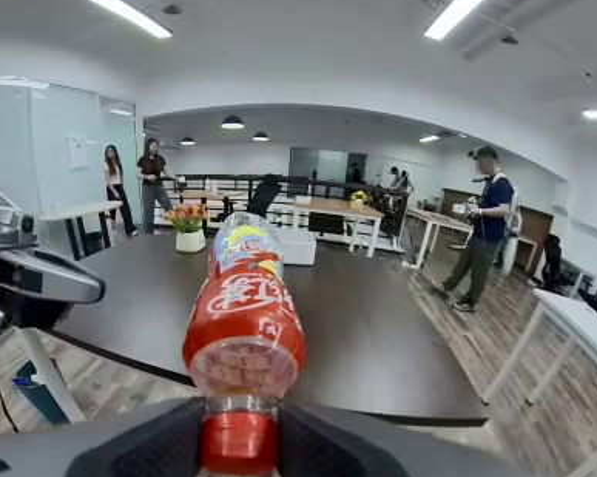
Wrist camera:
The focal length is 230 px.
What's the range from the camera to the point at (x=276, y=192)? Answer in a sentence.
Answer:
From the viewpoint of this photo, the point at (x=276, y=192) is 3.34m away.
Is the red label at (x=242, y=323) nearer the camera than the point at (x=155, y=105), or is it the reverse? Answer in a sentence.
Answer:
From the camera's viewpoint, the closer of the red label at (x=242, y=323) and the point at (x=155, y=105) is the red label at (x=242, y=323).
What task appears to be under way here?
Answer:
A gripper seems to be picking up or moving a drink bottle over a dark table.
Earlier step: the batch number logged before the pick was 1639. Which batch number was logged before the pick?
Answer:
The batch number logged before the pick was 1639.
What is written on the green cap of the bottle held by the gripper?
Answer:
The bottle's cap is red, not green, and no writing can be made out on it.
What is the depth value of the point at (x=387, y=360)? Answer in a sentence.
Answer:
The range from the camera to the point at (x=387, y=360) is 0.43m.
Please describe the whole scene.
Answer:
A gripper holds a plastic bottle with a red label above a dark table, where a white vase of flowers also stands. Two people stand on the left of the bright office-like room, and a person in a cap and dark blue shirt stands on the right. White-framed tables, a black railing and a wood-look floor fill the rest of the room.
